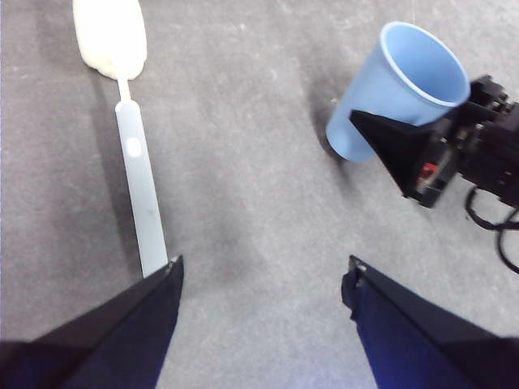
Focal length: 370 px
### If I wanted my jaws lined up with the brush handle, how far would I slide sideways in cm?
9.2 to the left

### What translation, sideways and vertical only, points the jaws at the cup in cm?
9.7 to the right, 6.0 up

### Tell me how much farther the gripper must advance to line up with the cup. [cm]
18.6

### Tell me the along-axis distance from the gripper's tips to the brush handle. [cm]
15.3

